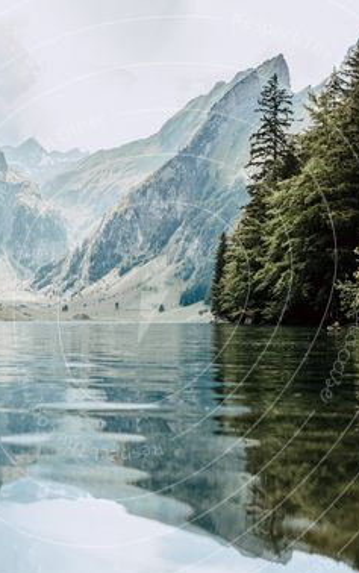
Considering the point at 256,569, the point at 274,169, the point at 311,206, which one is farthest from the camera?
the point at 274,169

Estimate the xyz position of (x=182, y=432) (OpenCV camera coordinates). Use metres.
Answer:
(0.03, 1.82, 8.43)

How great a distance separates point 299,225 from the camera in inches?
2115

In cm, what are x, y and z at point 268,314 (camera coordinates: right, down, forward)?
(826, 272, 6453)

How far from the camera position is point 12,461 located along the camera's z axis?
6708 mm

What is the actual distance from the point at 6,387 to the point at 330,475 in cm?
913

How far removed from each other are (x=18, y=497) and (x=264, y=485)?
203cm

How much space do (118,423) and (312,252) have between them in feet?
149

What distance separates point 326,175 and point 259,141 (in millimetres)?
27071

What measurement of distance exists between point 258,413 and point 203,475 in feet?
11.4

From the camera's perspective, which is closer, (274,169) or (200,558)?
(200,558)

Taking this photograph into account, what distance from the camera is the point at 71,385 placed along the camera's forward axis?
1413cm

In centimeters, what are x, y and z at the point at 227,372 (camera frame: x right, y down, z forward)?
(117, 211, 1675)

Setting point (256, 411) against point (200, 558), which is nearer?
point (200, 558)

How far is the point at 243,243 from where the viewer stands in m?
78.8

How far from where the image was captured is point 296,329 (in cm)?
4504

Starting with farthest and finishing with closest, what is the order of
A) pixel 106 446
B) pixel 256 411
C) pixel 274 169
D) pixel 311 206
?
1. pixel 274 169
2. pixel 311 206
3. pixel 256 411
4. pixel 106 446

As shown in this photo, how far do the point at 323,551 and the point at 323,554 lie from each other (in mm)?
41

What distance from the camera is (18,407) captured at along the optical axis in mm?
10563

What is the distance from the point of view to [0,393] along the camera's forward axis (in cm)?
1243

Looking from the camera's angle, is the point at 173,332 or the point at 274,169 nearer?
the point at 173,332

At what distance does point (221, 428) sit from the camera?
854 centimetres

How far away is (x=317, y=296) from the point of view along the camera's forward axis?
54.2 metres
